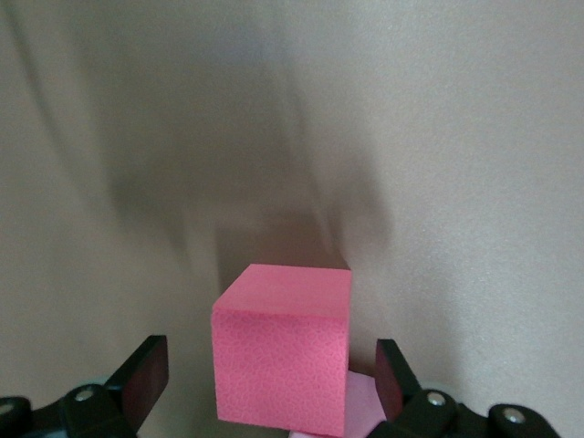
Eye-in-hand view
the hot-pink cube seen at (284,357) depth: 155 mm
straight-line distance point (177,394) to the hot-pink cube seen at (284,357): 132 mm
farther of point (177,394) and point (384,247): Point (177,394)
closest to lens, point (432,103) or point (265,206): Point (432,103)
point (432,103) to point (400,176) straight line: 39 mm
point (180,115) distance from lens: 202 mm
